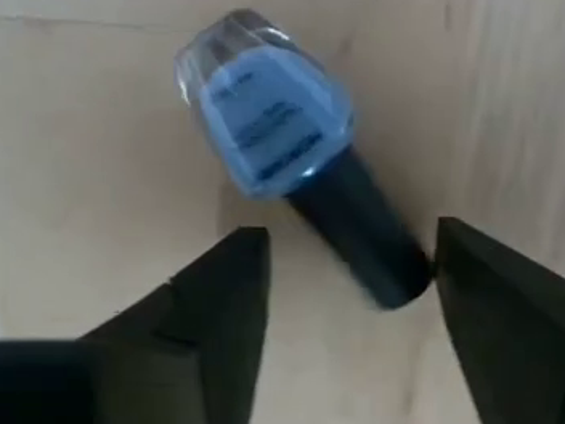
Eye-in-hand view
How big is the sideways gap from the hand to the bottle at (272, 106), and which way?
Left 1.5 cm.
